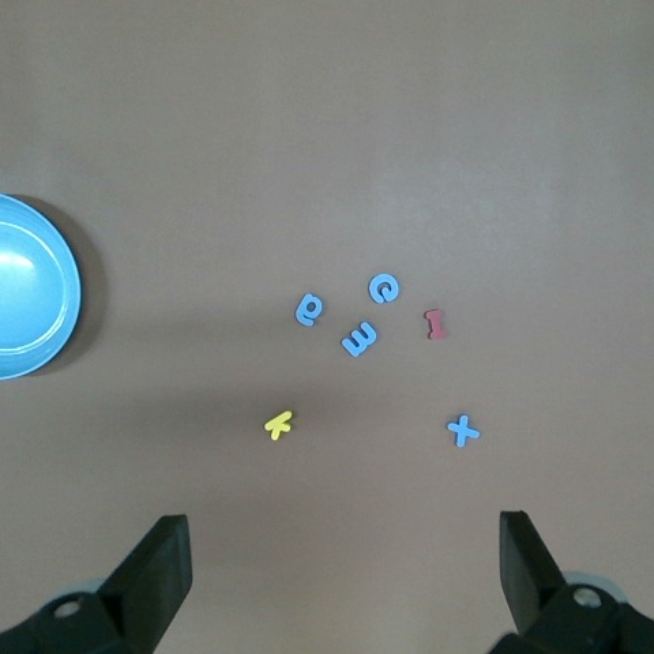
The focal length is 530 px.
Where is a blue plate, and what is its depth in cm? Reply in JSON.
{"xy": [10, 271], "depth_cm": 56.0}
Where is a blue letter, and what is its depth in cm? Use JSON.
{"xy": [357, 341], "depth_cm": 58.4}
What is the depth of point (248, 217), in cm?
56.8
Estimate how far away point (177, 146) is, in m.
0.555
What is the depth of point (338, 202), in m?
0.568
